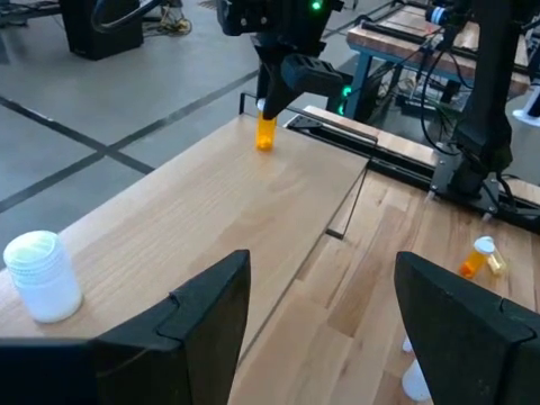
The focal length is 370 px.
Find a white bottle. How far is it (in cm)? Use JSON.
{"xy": [36, 257], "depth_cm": 22.1}
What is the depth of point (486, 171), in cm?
64.6
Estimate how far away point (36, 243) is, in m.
0.228
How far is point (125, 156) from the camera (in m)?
2.009
